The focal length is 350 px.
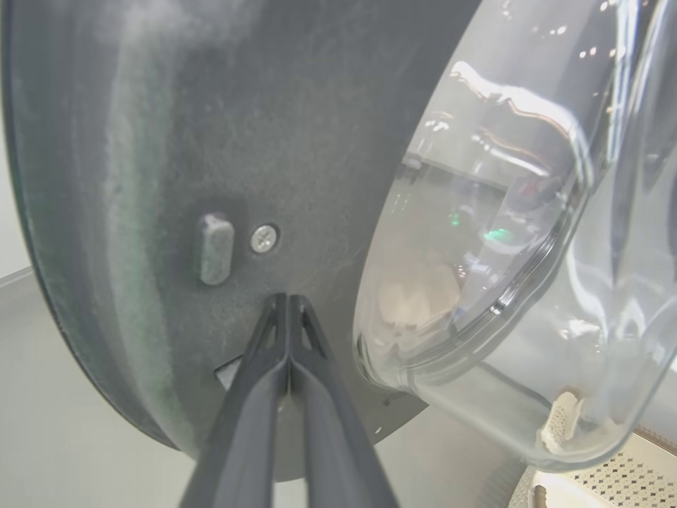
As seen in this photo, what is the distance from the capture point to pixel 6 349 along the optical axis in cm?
49.7

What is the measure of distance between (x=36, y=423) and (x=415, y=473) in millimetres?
555

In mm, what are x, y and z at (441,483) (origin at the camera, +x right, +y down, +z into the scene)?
(142, 318, 476)

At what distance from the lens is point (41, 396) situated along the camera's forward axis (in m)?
0.461

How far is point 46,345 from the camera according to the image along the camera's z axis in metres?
0.522

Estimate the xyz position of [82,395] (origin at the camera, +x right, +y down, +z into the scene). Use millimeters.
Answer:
(-397, 220, 475)

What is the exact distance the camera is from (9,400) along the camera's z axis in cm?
44.2

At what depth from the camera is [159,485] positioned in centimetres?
40.9

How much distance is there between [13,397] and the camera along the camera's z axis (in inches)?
17.59

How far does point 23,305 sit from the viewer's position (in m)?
0.565

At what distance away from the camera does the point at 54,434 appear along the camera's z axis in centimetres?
42.8

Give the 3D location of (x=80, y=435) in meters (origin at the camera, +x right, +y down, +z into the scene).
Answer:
(-0.369, 0.262, 0.435)

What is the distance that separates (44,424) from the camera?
43.5 cm
